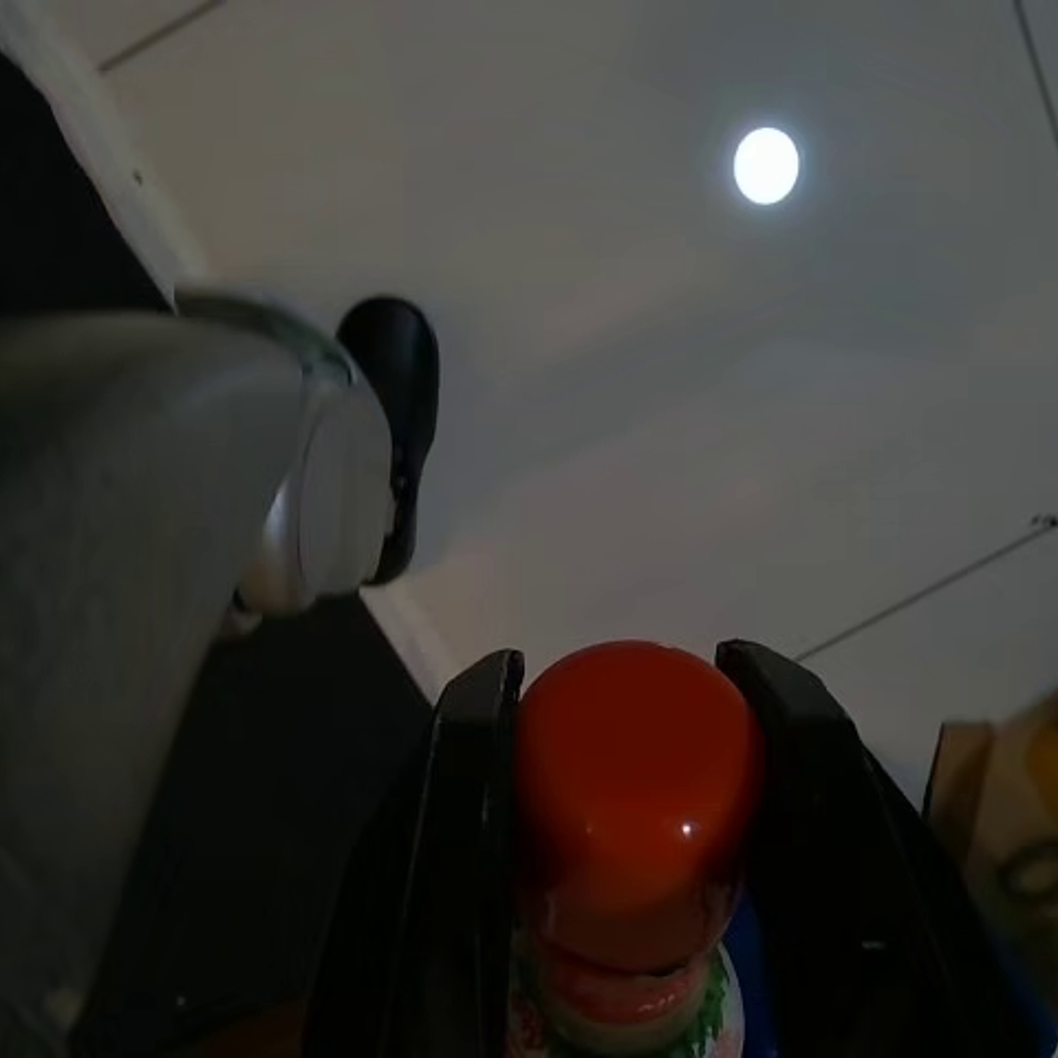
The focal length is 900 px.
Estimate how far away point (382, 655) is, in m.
0.68
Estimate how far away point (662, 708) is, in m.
0.09
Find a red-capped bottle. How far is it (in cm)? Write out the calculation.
Location: (631, 805)
Edge pixels: (524, 848), (742, 854)
Size in the image = sqrt((742 - 524)^2 + (854 - 848)^2) = 218 px
Actual size ≈ 2.0 cm
Distance from the camera = focal length * actual size / size in the image = 900 * 2.0 / 218 = 8.3 cm
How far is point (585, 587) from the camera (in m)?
0.66
